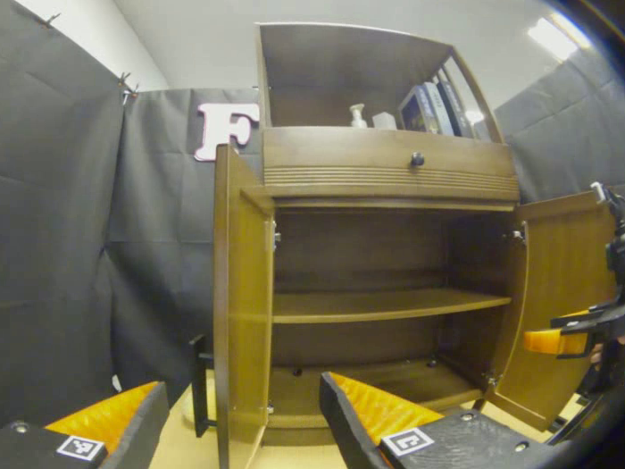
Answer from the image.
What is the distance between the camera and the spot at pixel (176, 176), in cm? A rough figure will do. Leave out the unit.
93
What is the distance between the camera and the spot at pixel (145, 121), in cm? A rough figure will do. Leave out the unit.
93
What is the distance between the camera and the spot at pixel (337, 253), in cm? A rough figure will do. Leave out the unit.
81
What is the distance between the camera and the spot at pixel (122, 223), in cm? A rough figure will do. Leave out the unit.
84
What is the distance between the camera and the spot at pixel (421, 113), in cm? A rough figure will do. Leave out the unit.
63
